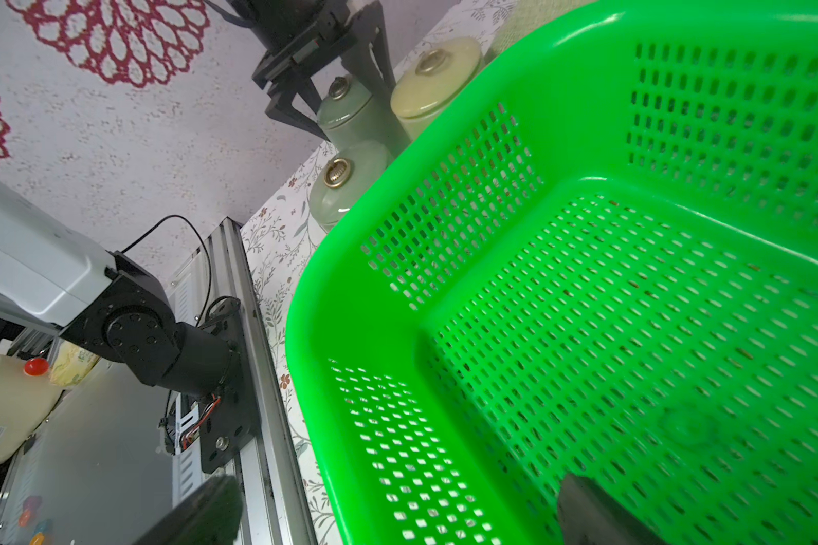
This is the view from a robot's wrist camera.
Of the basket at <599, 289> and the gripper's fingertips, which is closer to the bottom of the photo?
The gripper's fingertips are nearer the bottom of the photo than the basket at <599, 289>.
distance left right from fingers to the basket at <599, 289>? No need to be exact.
It comes to 13 centimeters to the right.
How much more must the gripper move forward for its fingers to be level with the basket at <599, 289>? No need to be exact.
About 14 centimeters.
